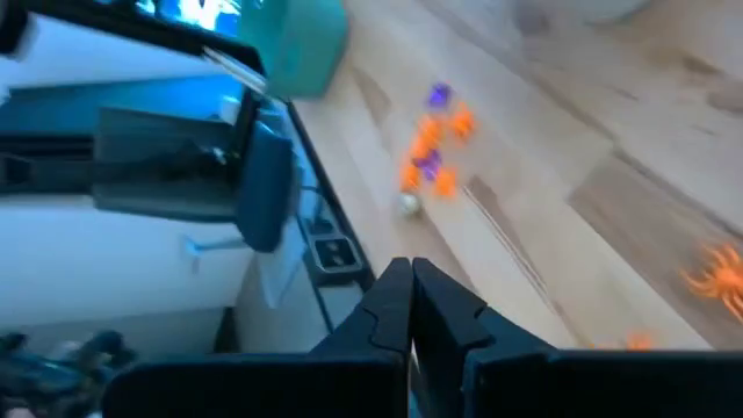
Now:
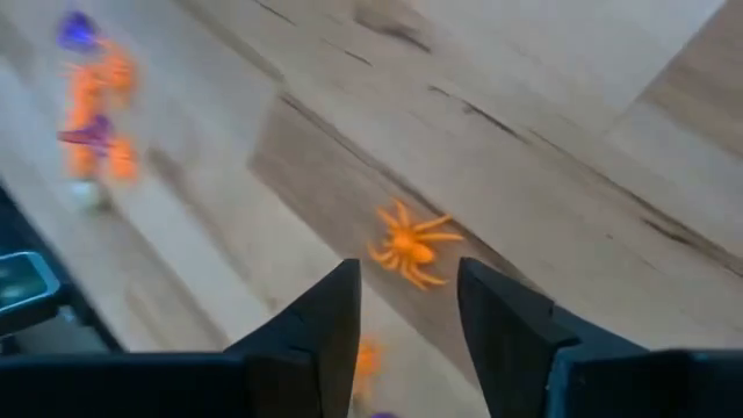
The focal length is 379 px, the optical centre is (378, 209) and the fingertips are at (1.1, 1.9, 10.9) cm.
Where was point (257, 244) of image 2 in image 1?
[557, 260]
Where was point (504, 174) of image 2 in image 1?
out of view
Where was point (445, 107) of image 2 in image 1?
out of view
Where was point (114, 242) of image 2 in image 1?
[417, 241]
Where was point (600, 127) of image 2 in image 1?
out of view
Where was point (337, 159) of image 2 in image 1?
[663, 205]
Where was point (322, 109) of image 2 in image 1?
[656, 167]
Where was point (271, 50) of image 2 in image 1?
[609, 118]
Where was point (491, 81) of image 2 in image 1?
out of view
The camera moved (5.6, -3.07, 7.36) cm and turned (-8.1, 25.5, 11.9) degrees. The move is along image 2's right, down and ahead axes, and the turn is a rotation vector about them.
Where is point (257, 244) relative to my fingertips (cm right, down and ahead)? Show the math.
In image 1: (557, 260)
Lens distortion: small
Corrected for the turn = (557, 260) rotated by (8.1, -25.5, -11.9) degrees = (378, 186)
Disparity in x = 378 - 257 = 121 px
Pixels from centre = 378 - 378 = 0 px
Depth = (focal length * move right - pixels from centre * move ahead) / disparity = (379 * 5.6 - 0 * 7.36) / 121 = (2122.4 - 0) / 121 = 2122.4 / 121 = 17.5 cm
Right of the camera = (x - centre x) * depth / focal length = (257 - 378) * 17.5 / 379 = -5.6 cm
Down from the camera = (y - centre y) * depth / focal length = (244 - 209) * 17.5 / 379 = 1.6 cm
Offset = (right, down, depth) - fingertips = (-5.6, 1.6, 17.5) - (1.1, 1.9, 10.9) = (-6.7, -0.3, 6.6) cm
Is that point where the fingertips would close? no
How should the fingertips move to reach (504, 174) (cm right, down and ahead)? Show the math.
In image 1: out of view, so can't triangulate
Estimated depth ~ 11.3 cm
Right of the camera = (x - centre x) * depth / focal length = (504 - 378) * 11.3 / 379 = 3.8 cm
Down from the camera = (y - centre y) * depth / focal length = (174 - 209) * 11.3 / 379 = -1.0 cm
Offset = (right, down, depth) - fingertips = (3.8, -1.0, 11.3) - (1.1, 1.9, 10.9) = (2.7, -2.9, 0.4) cm
Is that point where the fingertips would close? no
